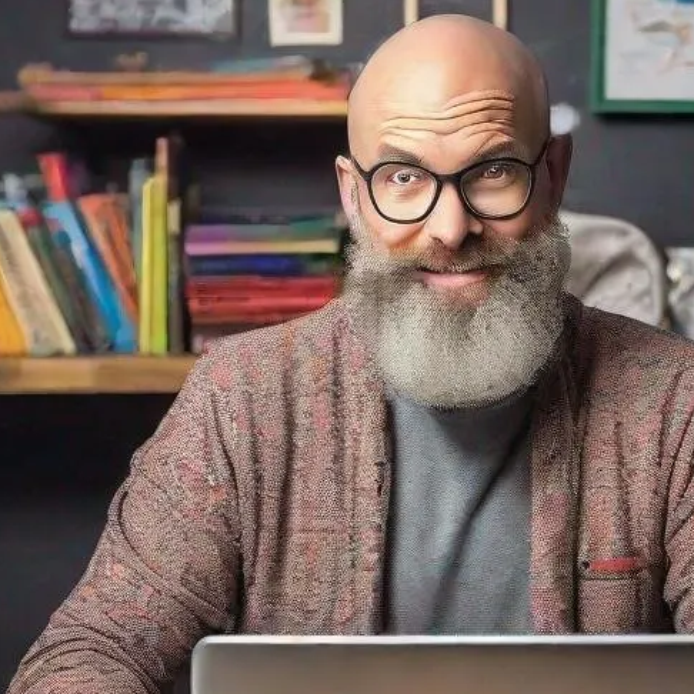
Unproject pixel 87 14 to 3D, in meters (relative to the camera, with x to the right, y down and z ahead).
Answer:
(-0.43, -0.56, 3.09)

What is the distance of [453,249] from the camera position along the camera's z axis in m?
1.88

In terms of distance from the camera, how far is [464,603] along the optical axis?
1914 mm

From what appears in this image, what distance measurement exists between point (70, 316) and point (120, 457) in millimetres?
360

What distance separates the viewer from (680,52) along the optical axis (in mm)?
2984

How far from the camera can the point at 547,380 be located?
1960 millimetres

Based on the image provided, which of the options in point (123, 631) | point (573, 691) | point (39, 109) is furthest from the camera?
point (39, 109)

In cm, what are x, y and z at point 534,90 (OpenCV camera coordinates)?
(20, -27, 192)

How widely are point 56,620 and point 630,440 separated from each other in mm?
634

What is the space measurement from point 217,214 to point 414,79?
0.99 metres

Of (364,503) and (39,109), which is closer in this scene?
(364,503)

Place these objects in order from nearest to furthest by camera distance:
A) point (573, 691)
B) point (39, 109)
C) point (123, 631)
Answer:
1. point (573, 691)
2. point (123, 631)
3. point (39, 109)

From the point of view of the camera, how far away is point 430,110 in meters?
1.86

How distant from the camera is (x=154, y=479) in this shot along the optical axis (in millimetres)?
1918

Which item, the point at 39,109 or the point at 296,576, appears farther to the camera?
the point at 39,109

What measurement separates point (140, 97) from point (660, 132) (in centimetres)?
87

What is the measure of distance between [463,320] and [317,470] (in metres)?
0.23

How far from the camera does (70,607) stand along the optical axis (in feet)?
5.87

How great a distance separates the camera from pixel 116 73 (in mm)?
2861

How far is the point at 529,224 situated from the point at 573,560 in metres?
0.36

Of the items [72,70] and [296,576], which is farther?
[72,70]

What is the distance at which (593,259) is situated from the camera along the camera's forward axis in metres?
2.75

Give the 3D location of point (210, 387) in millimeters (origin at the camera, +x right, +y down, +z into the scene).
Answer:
(-149, 45, 1978)
